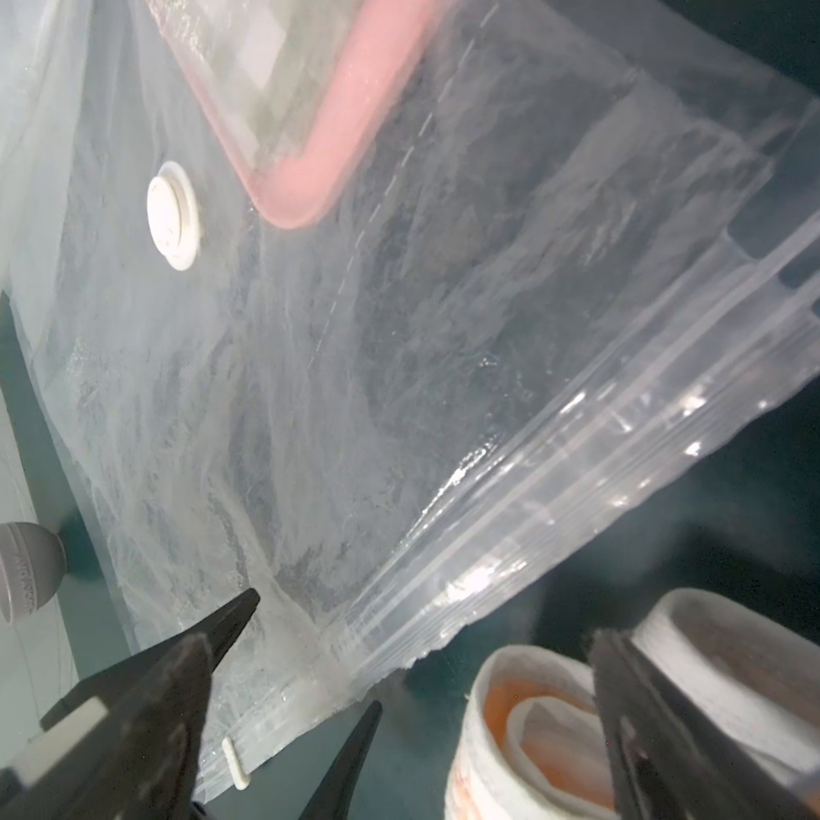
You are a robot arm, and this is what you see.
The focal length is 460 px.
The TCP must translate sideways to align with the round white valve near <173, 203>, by 126 mm left.
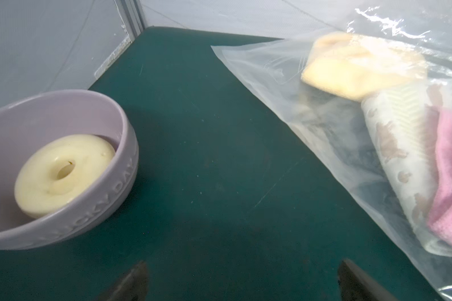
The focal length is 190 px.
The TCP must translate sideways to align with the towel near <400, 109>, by 157 mm right.
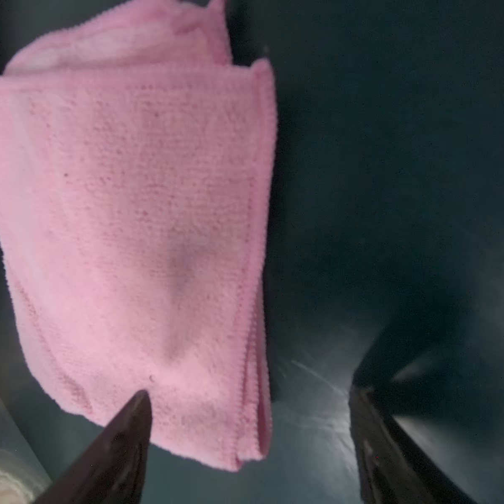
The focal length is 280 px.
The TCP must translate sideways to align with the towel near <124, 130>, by 36 mm left.
